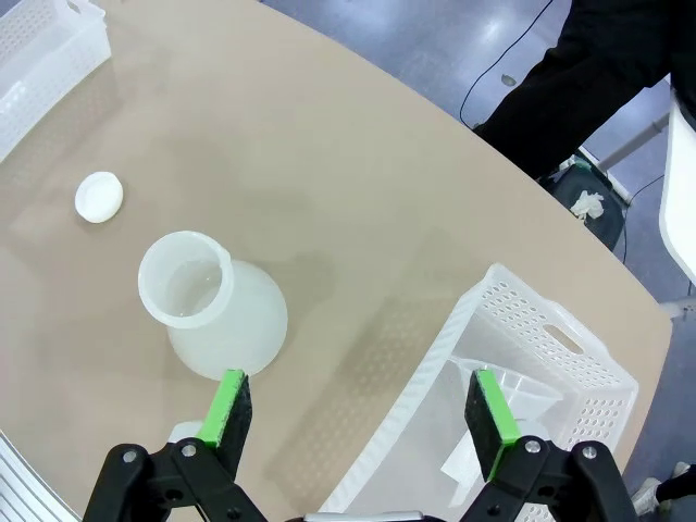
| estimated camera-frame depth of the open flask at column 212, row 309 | 18 cm |
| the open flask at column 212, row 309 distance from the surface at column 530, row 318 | 28 cm |
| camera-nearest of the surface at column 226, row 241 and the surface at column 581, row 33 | the surface at column 226, row 241 |
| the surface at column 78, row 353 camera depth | 31 cm |
